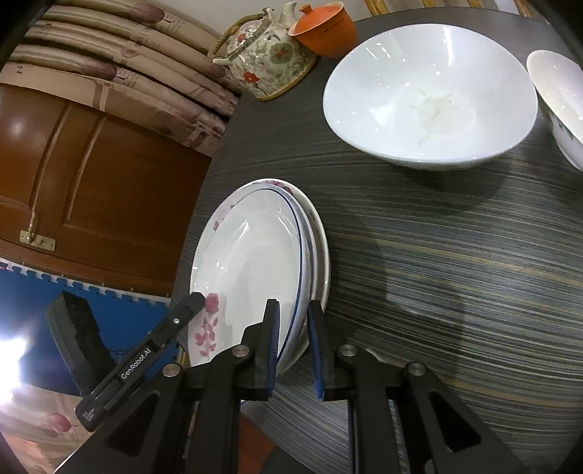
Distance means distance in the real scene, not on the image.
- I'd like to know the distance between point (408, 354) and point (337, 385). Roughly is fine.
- Around 3 inches, point to point.
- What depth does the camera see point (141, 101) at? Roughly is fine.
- Around 19 inches.
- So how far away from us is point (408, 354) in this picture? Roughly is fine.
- The depth is 5 inches.
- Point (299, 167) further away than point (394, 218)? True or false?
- true
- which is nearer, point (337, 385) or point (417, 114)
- The closer one is point (337, 385).
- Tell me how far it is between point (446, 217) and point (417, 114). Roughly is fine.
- approx 3 inches
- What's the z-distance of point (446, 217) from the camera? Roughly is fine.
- About 5 inches.
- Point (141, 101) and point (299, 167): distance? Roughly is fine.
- My estimate is 25 inches.
